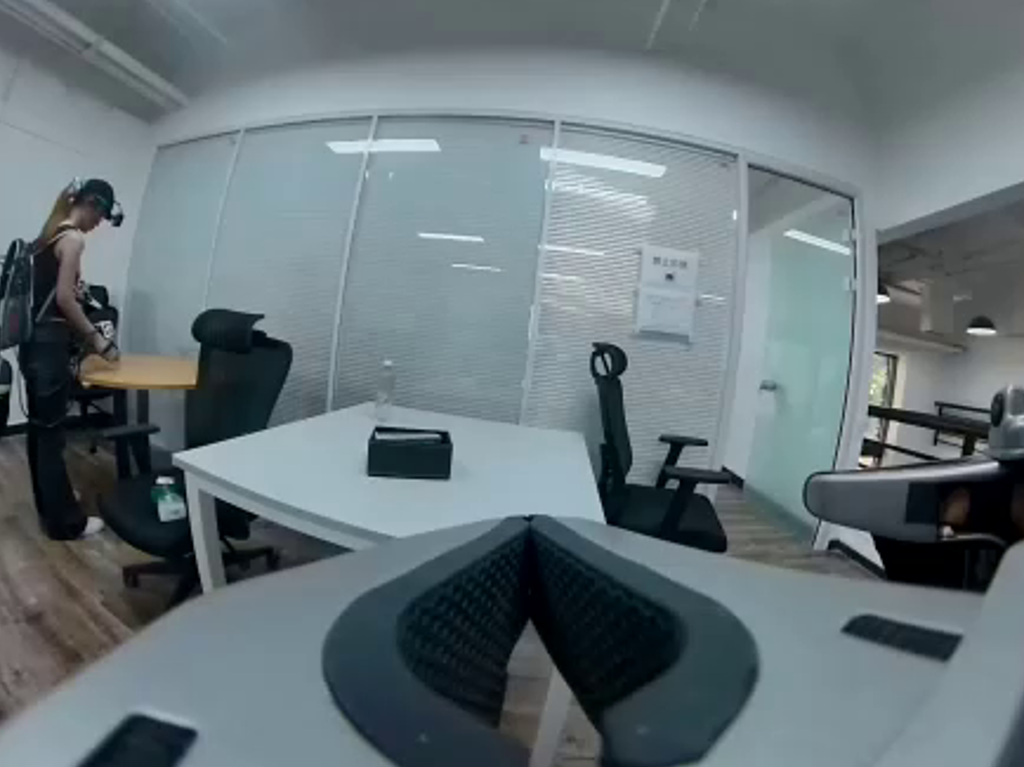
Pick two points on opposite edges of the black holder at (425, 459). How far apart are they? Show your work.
Physical span ≈ 19.6 cm
Edge pixels: (369, 453), (451, 453)
Span in the image = 451 − 369 = 82 px
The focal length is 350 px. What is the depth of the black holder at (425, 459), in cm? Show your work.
Depth = focal length × physical span / span in the image = 350 × 19.6 / 82 = 83.7 cm
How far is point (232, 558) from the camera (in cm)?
118.2
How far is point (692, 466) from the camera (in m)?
1.765
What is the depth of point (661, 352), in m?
1.777
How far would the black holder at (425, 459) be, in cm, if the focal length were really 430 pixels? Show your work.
Depth = focal length × physical span / span in the image = 430 × 19.6 / 82 = 102.8 cm
